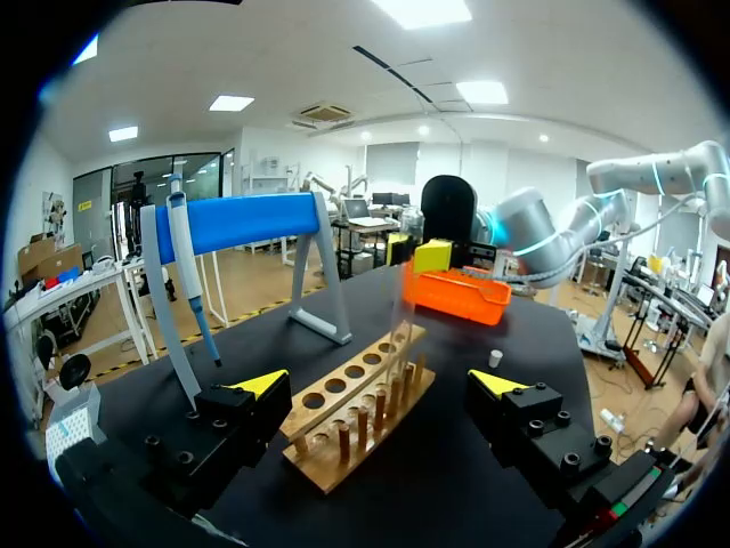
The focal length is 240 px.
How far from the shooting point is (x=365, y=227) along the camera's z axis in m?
2.15

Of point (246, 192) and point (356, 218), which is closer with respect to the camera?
point (356, 218)

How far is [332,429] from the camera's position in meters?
0.25

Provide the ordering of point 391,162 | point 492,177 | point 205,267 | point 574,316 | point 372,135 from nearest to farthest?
point 574,316 → point 205,267 → point 492,177 → point 372,135 → point 391,162

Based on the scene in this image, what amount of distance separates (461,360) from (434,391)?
0.334 ft

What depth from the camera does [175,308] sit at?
1950 millimetres

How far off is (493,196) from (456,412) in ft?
16.74

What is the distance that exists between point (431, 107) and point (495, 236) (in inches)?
150.92

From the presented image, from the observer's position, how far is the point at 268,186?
422.7 cm

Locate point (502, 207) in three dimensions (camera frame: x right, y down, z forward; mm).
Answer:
(223, -140, 374)

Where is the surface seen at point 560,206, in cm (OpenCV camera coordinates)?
(373.9, -162.9, 370.0)

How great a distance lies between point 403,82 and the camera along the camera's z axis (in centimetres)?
223.7

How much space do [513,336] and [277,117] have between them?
475.4cm

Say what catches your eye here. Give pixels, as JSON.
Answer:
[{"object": "rack", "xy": [353, 407]}]

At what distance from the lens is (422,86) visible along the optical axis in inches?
90.42

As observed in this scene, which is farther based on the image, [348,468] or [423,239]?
[423,239]

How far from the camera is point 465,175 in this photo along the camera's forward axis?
4.55m

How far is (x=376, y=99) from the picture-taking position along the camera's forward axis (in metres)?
2.88
